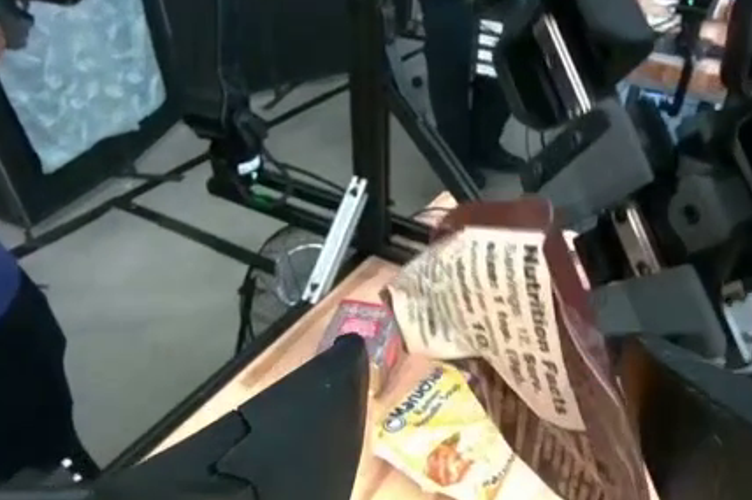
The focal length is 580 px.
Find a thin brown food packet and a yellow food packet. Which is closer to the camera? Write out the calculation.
Thin brown food packet: pixel (529, 318), depth ≈ 10.1 cm
Yellow food packet: pixel (440, 439), depth ≈ 46.3 cm
Depths: 10.1 < 46.3
Answer: thin brown food packet
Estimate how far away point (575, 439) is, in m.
0.103
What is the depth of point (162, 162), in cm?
257.0
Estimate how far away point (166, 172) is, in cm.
248.7
